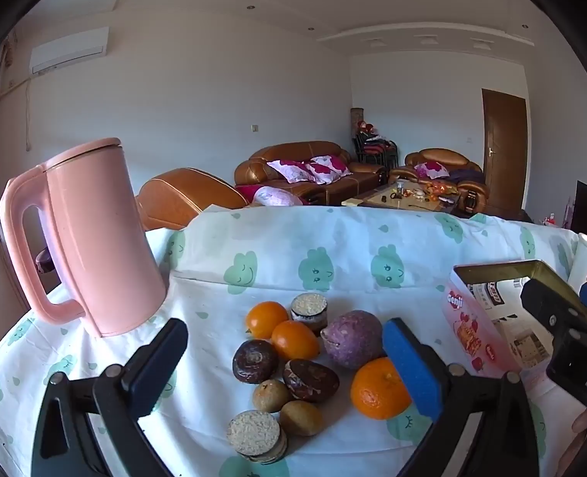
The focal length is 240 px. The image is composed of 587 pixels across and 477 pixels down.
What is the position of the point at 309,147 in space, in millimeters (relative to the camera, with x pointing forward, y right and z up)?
(3073, 223, 1257)

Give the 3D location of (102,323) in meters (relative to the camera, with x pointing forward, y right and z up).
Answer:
(0.194, -0.222, -0.096)

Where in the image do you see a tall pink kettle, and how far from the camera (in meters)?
(86,243), 0.170 meters

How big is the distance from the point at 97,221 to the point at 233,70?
112.18 inches

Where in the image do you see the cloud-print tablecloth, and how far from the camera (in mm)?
(329, 236), 314 mm

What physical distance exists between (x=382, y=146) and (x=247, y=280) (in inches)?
156.77

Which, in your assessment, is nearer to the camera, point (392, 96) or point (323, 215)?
point (323, 215)

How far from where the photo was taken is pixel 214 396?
143 mm

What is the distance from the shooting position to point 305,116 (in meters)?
3.238

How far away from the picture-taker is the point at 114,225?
196mm

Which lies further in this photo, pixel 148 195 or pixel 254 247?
pixel 148 195

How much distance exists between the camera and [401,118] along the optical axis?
3.616 metres

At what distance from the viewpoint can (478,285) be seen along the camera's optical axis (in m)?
0.224

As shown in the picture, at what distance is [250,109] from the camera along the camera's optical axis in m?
2.513

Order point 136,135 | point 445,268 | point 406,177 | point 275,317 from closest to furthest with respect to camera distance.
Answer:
point 275,317
point 445,268
point 136,135
point 406,177

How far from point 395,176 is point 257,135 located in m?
2.082

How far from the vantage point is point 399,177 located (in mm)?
3221

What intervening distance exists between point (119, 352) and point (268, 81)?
3267 mm

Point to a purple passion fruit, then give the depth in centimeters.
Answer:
(350,338), 15.4 centimeters

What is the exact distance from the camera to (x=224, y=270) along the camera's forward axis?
0.304 metres
